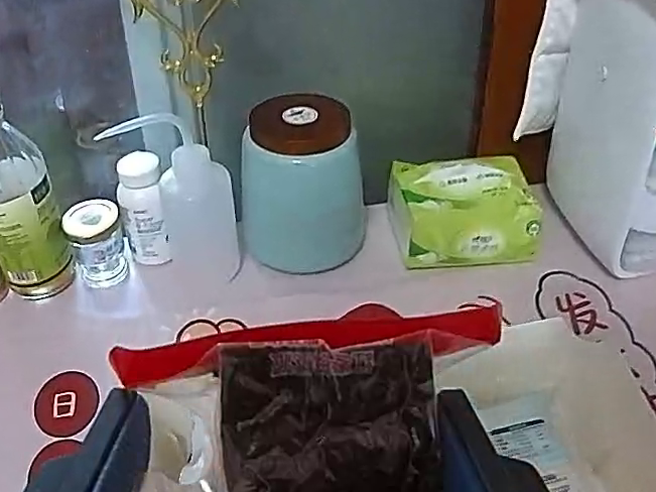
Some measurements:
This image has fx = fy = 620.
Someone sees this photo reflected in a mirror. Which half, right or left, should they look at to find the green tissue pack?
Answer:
left
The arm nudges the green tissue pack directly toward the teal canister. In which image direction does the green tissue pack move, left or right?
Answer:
left
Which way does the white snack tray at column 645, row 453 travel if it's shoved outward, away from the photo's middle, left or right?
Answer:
right
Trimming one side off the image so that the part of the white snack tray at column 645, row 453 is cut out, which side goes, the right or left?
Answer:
right
